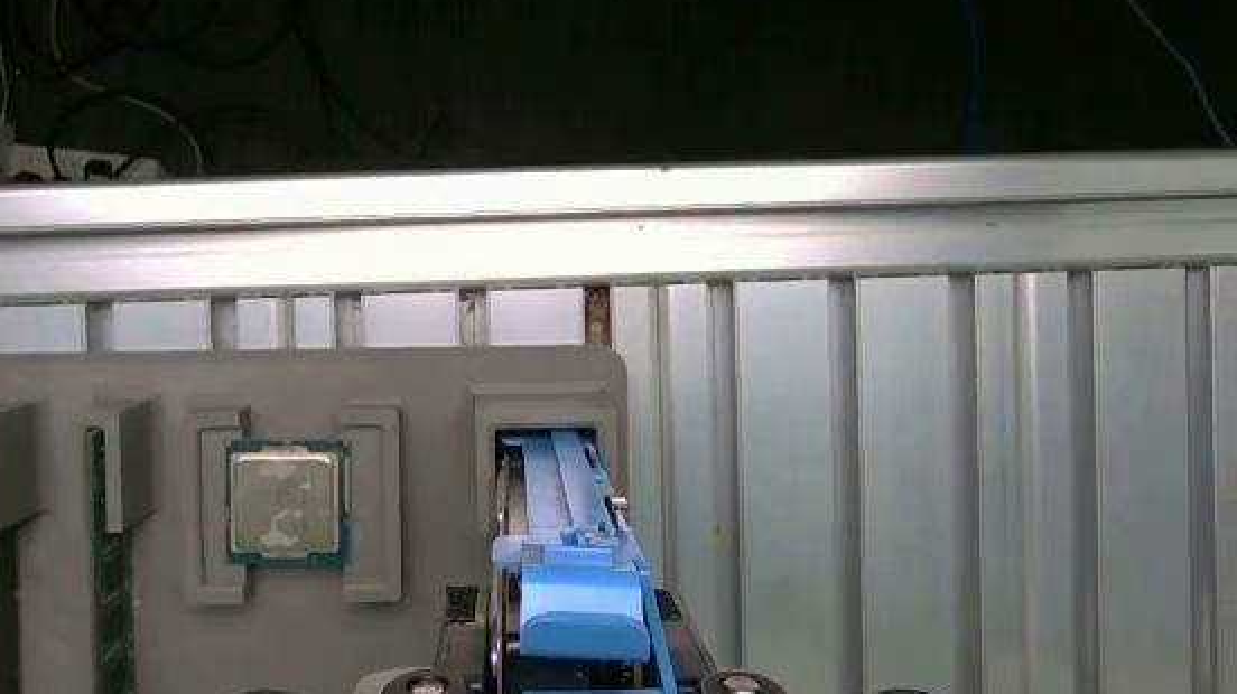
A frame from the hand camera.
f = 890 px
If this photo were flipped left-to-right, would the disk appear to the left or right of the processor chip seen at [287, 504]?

Left.

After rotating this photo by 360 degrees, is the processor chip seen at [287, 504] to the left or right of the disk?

Left.

